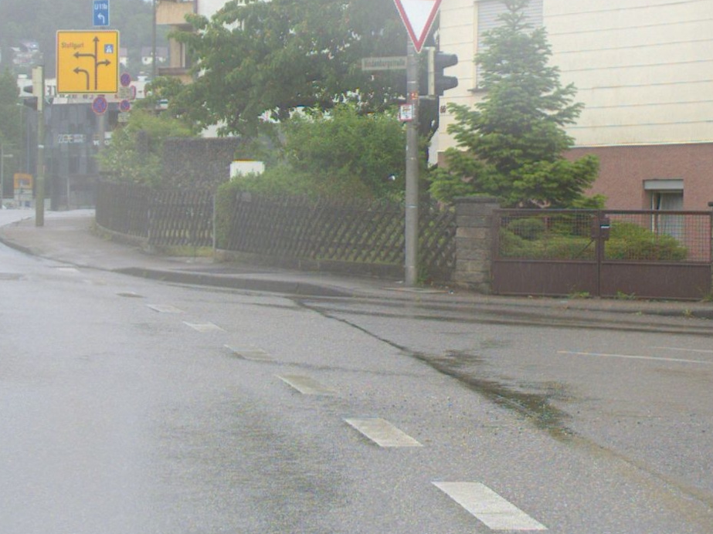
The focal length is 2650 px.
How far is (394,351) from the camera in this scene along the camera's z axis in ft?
69.5

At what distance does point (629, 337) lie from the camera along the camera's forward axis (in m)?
23.5

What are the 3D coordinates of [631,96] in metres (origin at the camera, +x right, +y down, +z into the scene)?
(3.66, -2.26, 35.40)

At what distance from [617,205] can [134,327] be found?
10368 millimetres

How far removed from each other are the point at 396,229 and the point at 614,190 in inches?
168

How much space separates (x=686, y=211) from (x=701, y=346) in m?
7.28

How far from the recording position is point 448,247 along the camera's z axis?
1262 inches

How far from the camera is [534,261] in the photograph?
30906 millimetres

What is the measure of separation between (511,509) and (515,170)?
807 inches

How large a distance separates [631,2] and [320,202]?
5.11 meters

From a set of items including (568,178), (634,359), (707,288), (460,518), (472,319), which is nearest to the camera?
(460,518)

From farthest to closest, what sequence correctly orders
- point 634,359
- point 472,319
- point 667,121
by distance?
point 667,121, point 472,319, point 634,359

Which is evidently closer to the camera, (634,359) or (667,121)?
(634,359)

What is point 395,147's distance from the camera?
36.3 metres

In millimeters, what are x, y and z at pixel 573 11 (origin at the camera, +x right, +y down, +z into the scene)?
(2984, -3492, 36467)

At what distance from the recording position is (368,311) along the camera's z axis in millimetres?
26970

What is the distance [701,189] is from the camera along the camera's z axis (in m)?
34.2

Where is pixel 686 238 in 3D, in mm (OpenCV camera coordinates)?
(3963, -341, 32036)

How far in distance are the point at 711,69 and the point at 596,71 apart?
253cm

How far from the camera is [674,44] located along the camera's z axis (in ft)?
113

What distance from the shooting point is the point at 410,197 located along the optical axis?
36589mm

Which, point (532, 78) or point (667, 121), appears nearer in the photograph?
point (532, 78)

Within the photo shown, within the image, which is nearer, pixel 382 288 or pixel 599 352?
pixel 599 352
